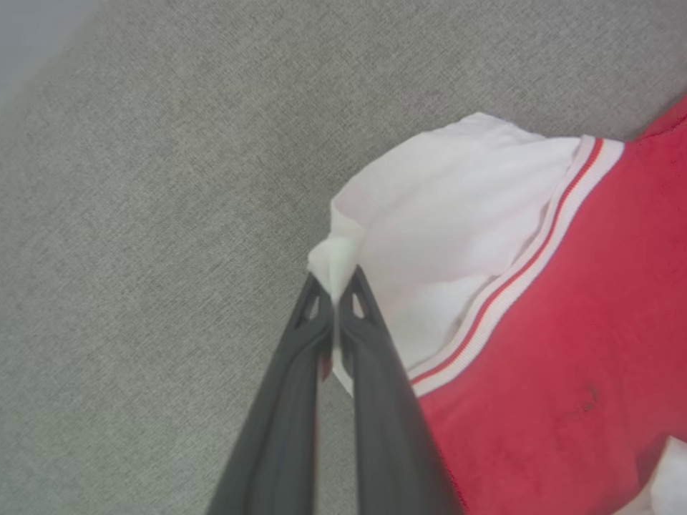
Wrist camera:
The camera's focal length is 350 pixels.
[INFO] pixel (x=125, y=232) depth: 0.176 metres.
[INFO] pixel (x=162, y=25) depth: 0.172 metres.
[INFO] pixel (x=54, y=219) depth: 0.180 metres.
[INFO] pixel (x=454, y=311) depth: 0.159 metres.
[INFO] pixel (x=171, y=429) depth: 0.179 metres.
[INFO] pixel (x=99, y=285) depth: 0.178 metres.
